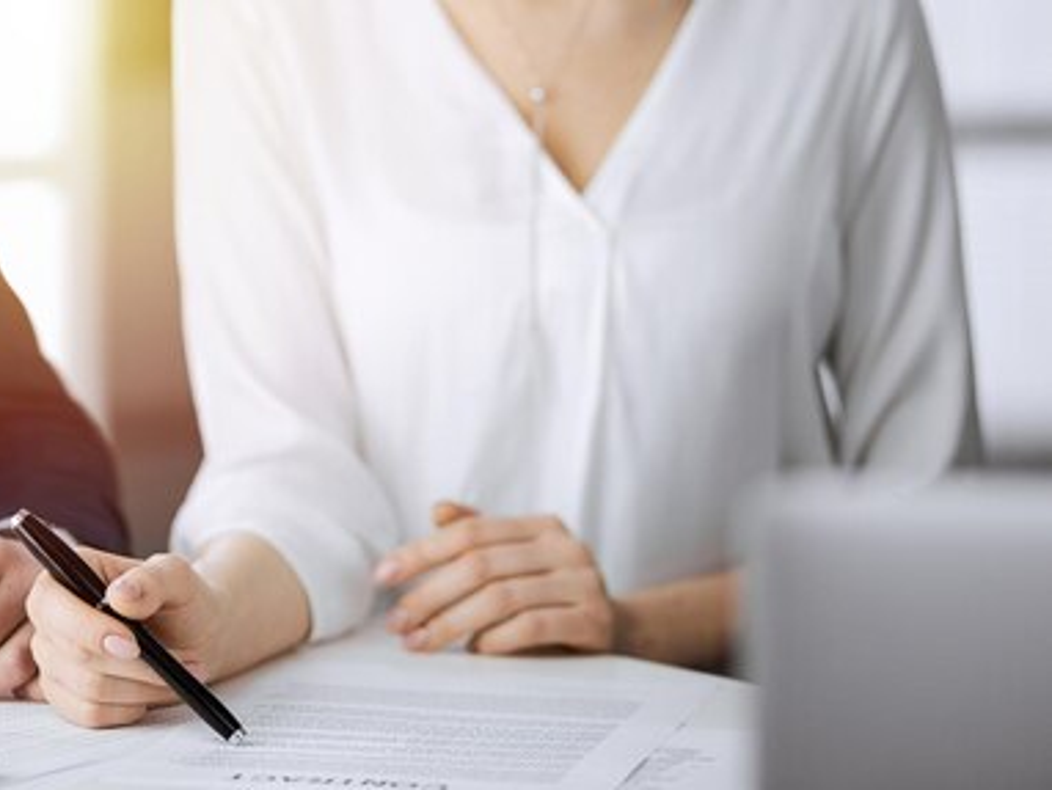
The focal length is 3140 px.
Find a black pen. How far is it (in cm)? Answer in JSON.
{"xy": [144, 639], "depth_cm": 129.2}
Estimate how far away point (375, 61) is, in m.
1.80
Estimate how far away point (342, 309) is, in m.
1.77
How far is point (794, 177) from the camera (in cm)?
175.5
